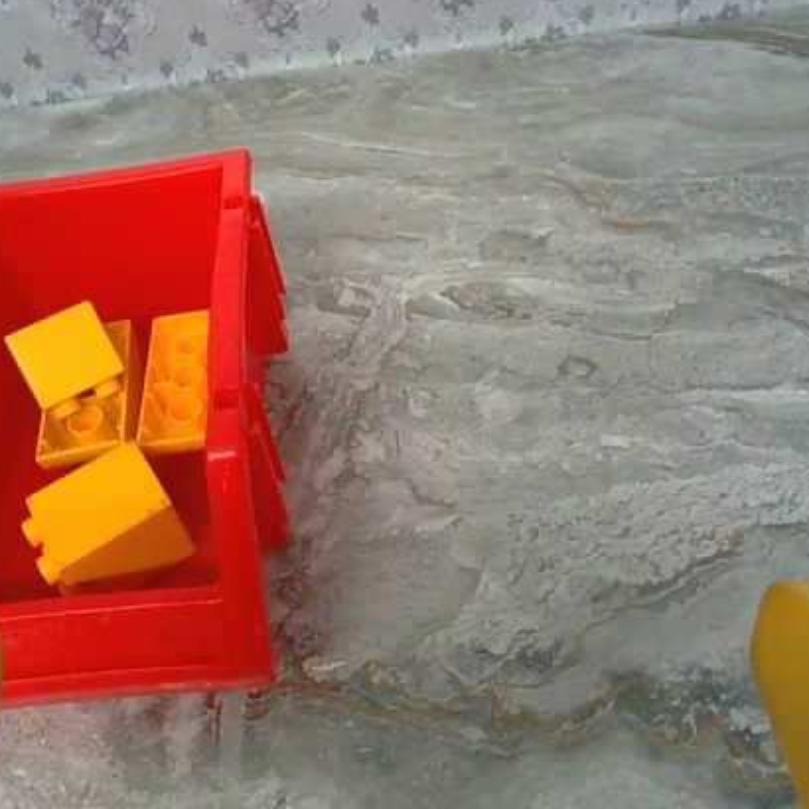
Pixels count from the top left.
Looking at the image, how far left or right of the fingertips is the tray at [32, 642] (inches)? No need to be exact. 4 inches to the left
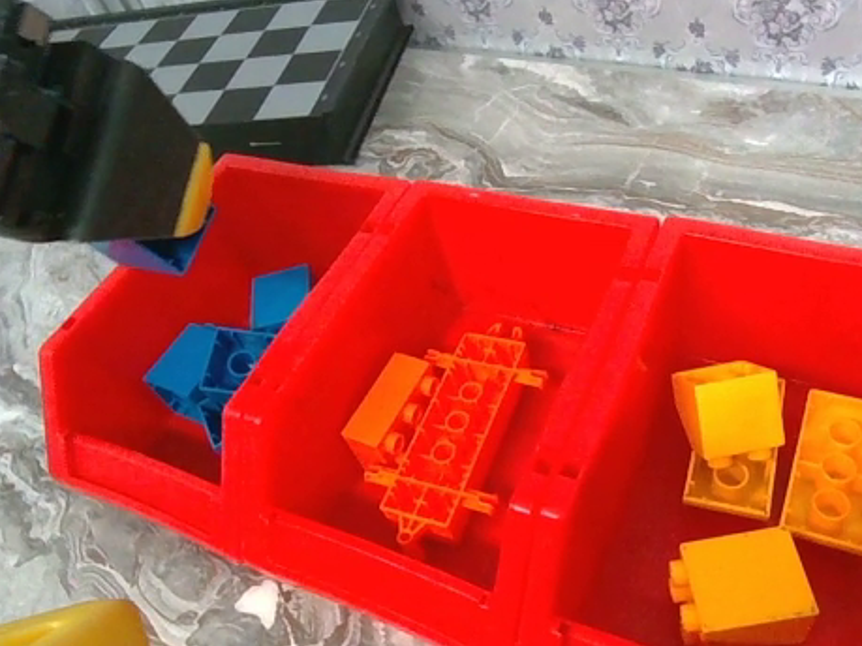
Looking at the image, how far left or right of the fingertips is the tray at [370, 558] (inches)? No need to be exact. 2 inches to the left
